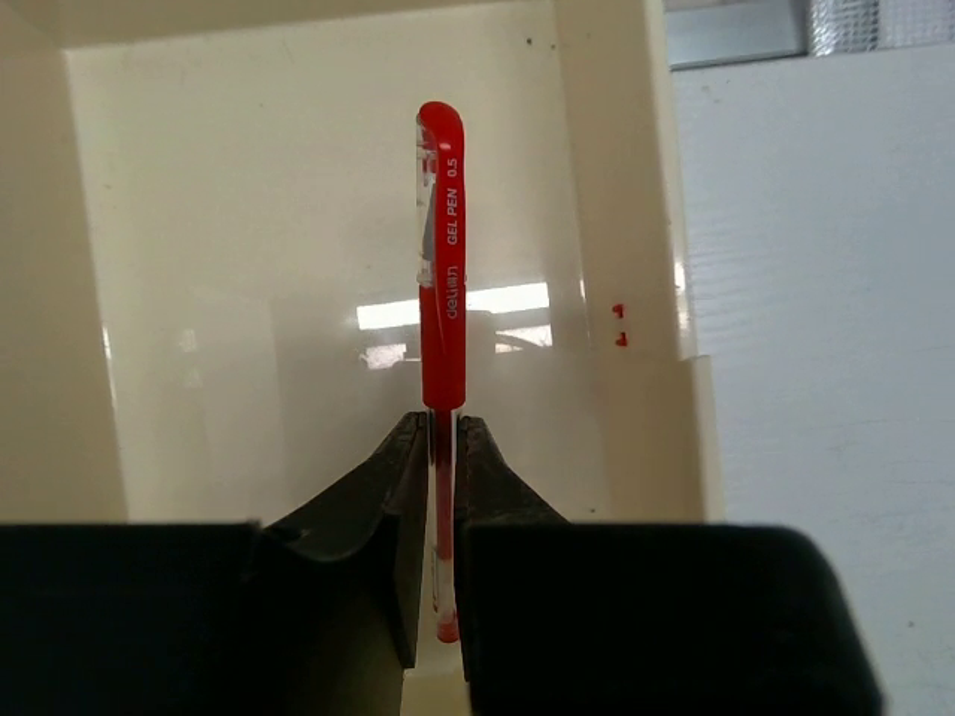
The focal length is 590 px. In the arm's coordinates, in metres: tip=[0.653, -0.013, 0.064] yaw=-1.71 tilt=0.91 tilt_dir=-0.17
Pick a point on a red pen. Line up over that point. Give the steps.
Red pen: pixel (442, 302)
Spot straight below the gripper: (445, 429)
Offset right in the picture ≈ 0.000 m
Offset up in the picture ≈ 0.029 m
Picture right, in the arm's axes = (cos(yaw), sin(yaw)) = (cos(-1.71), sin(-1.71)) = (-0.139, -0.990)
Picture up, in the arm's axes = (-sin(yaw), cos(yaw)) = (0.990, -0.139)
Move = offset right × picture right + offset up × picture up = 0.000 × (-0.139, -0.990) + 0.029 × (0.990, -0.139) = (0.029, -0.004) m
Goal = tip + move = (0.653, -0.013) + (0.029, -0.004) = (0.682, -0.017) m
Distance to move = √(0.029² + (-0.004)²) = 0.029 m
Lined up before moving (within 0.02 m)? 0.029 ≥ 0.02, so no
